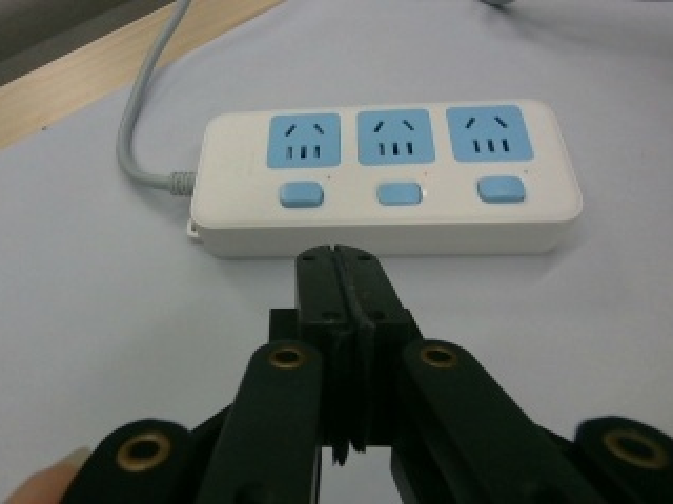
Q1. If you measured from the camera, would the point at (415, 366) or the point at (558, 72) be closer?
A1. the point at (415, 366)

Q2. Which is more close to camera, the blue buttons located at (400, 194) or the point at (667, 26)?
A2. the blue buttons located at (400, 194)

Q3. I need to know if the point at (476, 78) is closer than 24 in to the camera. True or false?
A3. true

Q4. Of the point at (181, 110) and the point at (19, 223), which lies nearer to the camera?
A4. the point at (19, 223)

